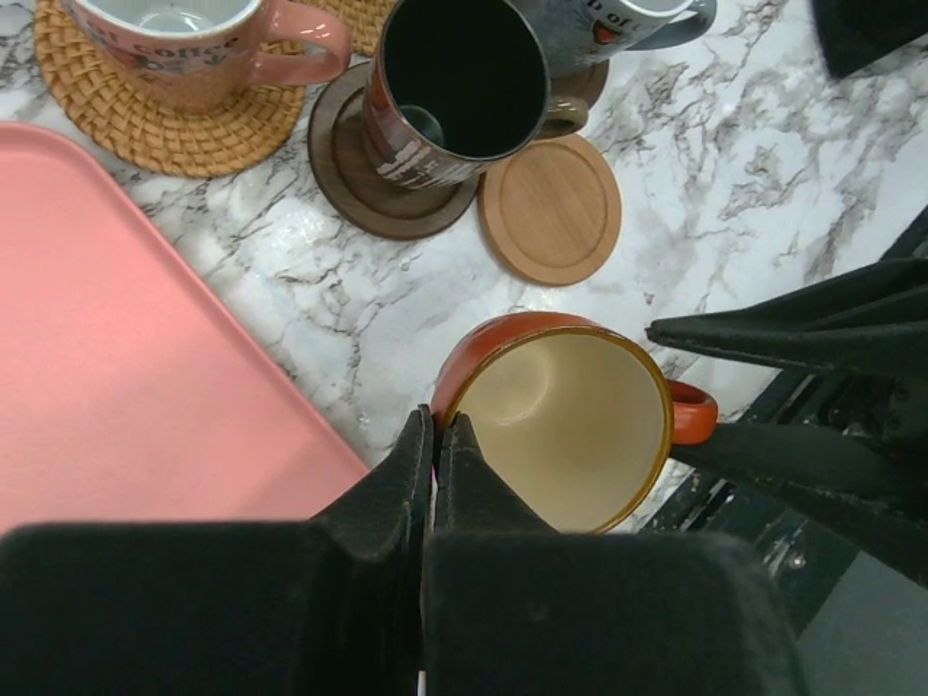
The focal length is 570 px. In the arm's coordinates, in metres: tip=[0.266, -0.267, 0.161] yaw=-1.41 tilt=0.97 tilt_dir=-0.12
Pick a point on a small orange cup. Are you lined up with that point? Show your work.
Small orange cup: pixel (577, 416)
Going straight down, the gripper lands at: (346, 404)
Error right in the picture ~ 0.047 m
Error up in the picture ~ 0.001 m
Picture right, in the arm's axes = (cos(yaw), sin(yaw)) = (cos(-1.41), sin(-1.41)) = (0.160, -0.987)
Picture up, in the arm's axes = (-sin(yaw), cos(yaw)) = (0.987, 0.160)
Move = error right * picture right + error up * picture up = 0.047 * (0.160, -0.987) + 0.001 * (0.987, 0.160) = (0.009, -0.046) m
Target = tip + move = (0.266, -0.267) + (0.009, -0.046) = (0.275, -0.313) m
Length of the move = sqrt(0.009**2 + (-0.046)**2) = 0.047 m
Lined up (within 0.02 m)? 0.047 >= 0.02, so no
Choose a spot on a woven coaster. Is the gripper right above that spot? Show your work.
Woven coaster: pixel (142, 131)
Going straight down, the gripper lands at: (346, 404)
Error right in the picture ~ -0.090 m
Error up in the picture ~ 0.120 m
Picture right, in the arm's axes = (cos(yaw), sin(yaw)) = (cos(-1.41), sin(-1.41)) = (0.160, -0.987)
Picture up, in the arm's axes = (-sin(yaw), cos(yaw)) = (0.987, 0.160)
Move = error right * picture right + error up * picture up = -0.090 * (0.160, -0.987) + 0.120 * (0.987, 0.160) = (0.104, 0.108) m
Target = tip + move = (0.266, -0.267) + (0.104, 0.108) = (0.370, -0.159) m
Length of the move = sqrt(0.104**2 + 0.108**2) = 0.150 m
Lined up (within 0.02 m)? 0.150 >= 0.02, so no
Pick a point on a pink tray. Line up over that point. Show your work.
Pink tray: pixel (147, 409)
Going straight down, the gripper lands at: (346, 404)
Error right in the picture ~ -0.087 m
Error up in the picture ~ -0.001 m
Picture right, in the arm's axes = (cos(yaw), sin(yaw)) = (cos(-1.41), sin(-1.41)) = (0.160, -0.987)
Picture up, in the arm's axes = (-sin(yaw), cos(yaw)) = (0.987, 0.160)
Move = error right * picture right + error up * picture up = -0.087 * (0.160, -0.987) + (-0.001) * (0.987, 0.160) = (-0.015, 0.086) m
Target = tip + move = (0.266, -0.267) + (-0.015, 0.086) = (0.251, -0.181) m
Length of the move = sqrt((-0.015)**2 + 0.086**2) = 0.087 m
Lined up to begin with (within 0.02 m)? 0.087 >= 0.02, so no
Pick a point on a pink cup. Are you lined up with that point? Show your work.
Pink cup: pixel (189, 51)
Going straight down, the gripper lands at: (346, 404)
Error right in the picture ~ -0.066 m
Error up in the picture ~ 0.115 m
Picture right, in the arm's axes = (cos(yaw), sin(yaw)) = (cos(-1.41), sin(-1.41)) = (0.160, -0.987)
Picture up, in the arm's axes = (-sin(yaw), cos(yaw)) = (0.987, 0.160)
Move = error right * picture right + error up * picture up = -0.066 * (0.160, -0.987) + 0.115 * (0.987, 0.160) = (0.103, 0.084) m
Target = tip + move = (0.266, -0.267) + (0.103, 0.084) = (0.369, -0.183) m
Length of the move = sqrt(0.103**2 + 0.084**2) = 0.133 m
Lined up (within 0.02 m)? 0.133 >= 0.02, so no
